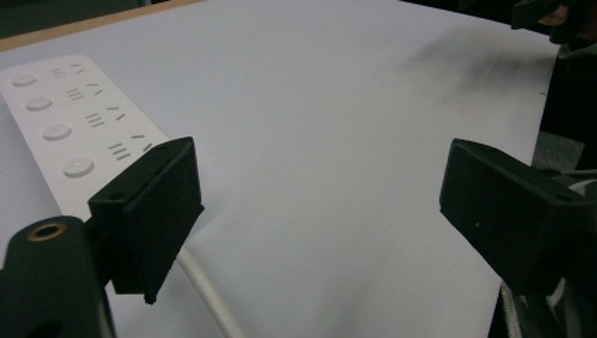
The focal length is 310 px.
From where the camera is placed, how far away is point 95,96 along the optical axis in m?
0.226

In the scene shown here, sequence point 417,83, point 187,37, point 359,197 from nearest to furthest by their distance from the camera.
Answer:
1. point 359,197
2. point 417,83
3. point 187,37

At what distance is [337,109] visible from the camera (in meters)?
0.288

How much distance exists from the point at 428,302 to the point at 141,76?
0.325m

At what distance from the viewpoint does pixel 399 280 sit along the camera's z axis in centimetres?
16.2

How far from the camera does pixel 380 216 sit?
7.66 inches

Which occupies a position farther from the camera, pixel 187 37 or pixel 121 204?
pixel 187 37

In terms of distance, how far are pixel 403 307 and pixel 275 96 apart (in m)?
0.217

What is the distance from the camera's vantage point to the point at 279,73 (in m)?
0.337

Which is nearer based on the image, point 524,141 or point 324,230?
point 324,230

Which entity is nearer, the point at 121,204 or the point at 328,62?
the point at 121,204

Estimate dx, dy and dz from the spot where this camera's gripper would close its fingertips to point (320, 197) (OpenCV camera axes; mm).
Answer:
(5, 17, 93)

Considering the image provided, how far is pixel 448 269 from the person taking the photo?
168mm

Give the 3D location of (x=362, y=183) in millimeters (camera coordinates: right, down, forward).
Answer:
(45, 10, 215)

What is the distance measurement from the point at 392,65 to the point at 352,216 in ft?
0.800

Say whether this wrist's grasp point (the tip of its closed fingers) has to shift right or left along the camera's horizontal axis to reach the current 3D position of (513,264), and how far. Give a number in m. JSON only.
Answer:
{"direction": "right", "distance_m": 0.043}

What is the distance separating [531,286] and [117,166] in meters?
0.190

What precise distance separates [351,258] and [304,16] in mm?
432

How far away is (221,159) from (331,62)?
0.672ft

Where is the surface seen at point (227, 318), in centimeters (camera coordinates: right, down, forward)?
(-3.0, 6.2, 12.6)

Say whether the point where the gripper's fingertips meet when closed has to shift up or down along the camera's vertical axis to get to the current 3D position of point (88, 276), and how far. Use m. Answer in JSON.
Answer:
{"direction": "down", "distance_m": 0.017}

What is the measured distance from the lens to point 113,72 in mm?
322

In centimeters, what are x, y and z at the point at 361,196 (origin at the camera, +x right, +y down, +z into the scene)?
(4.2, 1.8, 20.6)

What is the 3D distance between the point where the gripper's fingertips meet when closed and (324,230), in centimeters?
8.1

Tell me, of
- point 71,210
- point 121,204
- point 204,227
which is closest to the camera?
point 121,204

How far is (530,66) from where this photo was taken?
0.380 m

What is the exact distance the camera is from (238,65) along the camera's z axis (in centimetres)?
34.7
